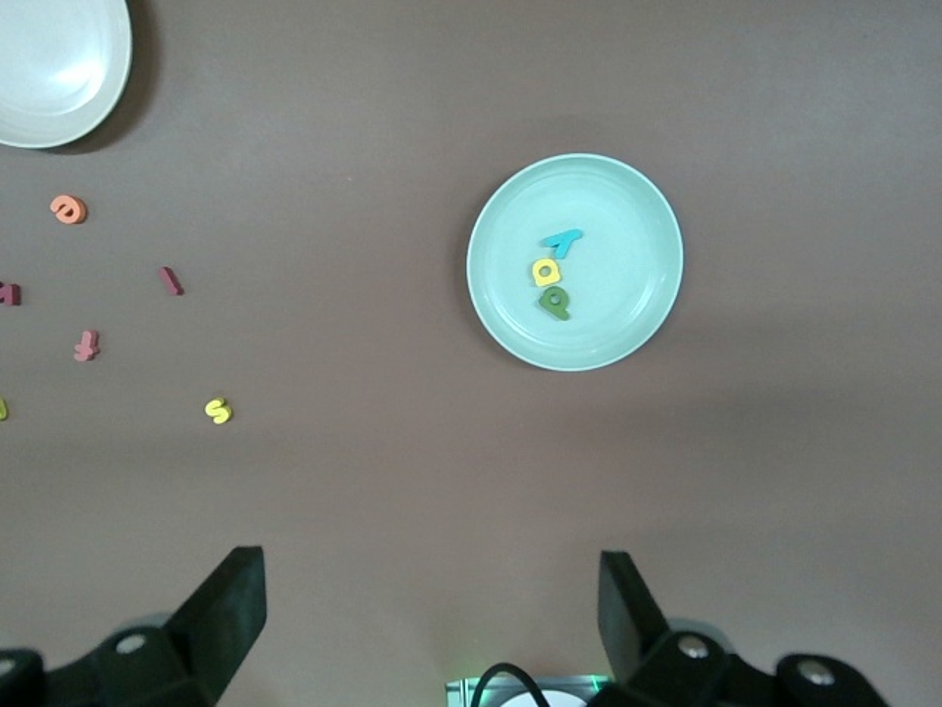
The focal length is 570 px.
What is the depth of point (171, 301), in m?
0.557
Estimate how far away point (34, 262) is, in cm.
54.7
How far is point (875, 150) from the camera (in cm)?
51.9
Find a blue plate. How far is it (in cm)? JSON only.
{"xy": [623, 268], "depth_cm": 54.3}
